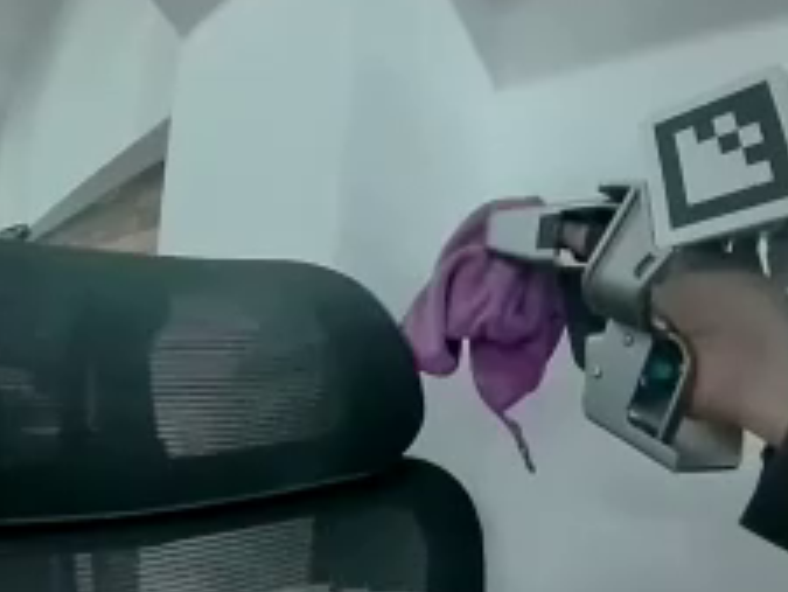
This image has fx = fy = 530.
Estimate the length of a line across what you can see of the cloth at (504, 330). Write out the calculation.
Real span ≈ 9.6 cm
Edges: (410, 310), (558, 342)
Span in the image = √((558 − 410)² + (342 − 310)²) = 151 px
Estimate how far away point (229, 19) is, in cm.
59.2
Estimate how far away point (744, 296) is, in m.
0.192
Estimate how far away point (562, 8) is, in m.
0.450
